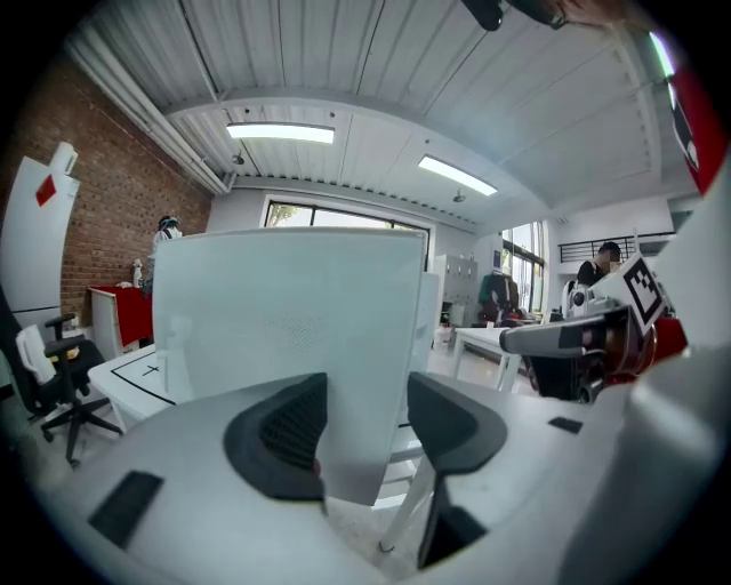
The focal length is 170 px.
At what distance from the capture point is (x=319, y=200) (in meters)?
2.931

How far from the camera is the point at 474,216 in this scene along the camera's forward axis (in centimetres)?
336.8

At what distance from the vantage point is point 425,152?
1845 millimetres

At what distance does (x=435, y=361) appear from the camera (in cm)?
252.6

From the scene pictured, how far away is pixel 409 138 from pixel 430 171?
2.383 feet

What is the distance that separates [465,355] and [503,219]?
2920 mm

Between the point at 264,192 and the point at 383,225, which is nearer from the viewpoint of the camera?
the point at 264,192

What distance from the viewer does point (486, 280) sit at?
388.2cm

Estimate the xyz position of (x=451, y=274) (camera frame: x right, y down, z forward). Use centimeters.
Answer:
(167.5, -33.7, 318.2)

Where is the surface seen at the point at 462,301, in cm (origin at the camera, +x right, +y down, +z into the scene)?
(195.8, 19.0, 327.4)

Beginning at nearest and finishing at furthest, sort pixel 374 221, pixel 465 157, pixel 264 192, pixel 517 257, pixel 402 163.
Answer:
pixel 465 157 < pixel 402 163 < pixel 264 192 < pixel 374 221 < pixel 517 257

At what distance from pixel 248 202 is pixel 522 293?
310.25 inches

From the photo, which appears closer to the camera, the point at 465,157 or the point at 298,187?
the point at 465,157

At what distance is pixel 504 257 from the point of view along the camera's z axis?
4.347m

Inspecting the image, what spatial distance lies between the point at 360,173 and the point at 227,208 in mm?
2458

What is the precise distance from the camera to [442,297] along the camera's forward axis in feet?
10.377

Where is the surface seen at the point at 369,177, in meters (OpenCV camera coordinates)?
(0.049, -1.918, 2.583)

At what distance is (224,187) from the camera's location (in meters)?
2.148

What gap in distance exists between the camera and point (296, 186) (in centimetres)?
268.7

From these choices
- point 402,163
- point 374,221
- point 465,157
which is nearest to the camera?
point 465,157

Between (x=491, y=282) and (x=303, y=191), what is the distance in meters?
4.612

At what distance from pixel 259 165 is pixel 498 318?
5.831 m
